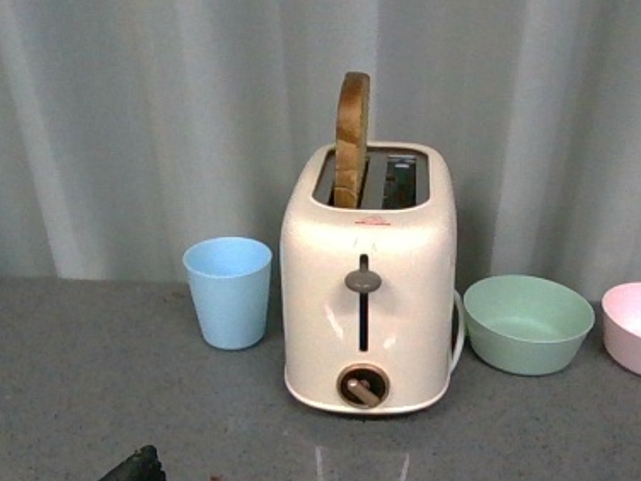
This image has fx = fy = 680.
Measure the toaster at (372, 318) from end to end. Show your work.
Physical size: about 20.8 cm
Endpoints: (366, 164), (376, 413)
Size in the image = sqrt((376 - 366)^2 + (413 - 164)^2) = 249 px
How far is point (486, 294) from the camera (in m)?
0.673
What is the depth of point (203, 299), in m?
0.595
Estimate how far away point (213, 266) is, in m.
0.640
